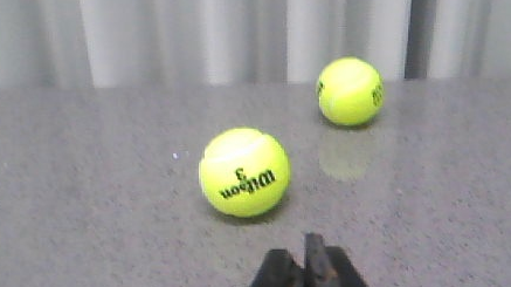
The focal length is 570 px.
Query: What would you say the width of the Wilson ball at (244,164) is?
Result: 67 mm
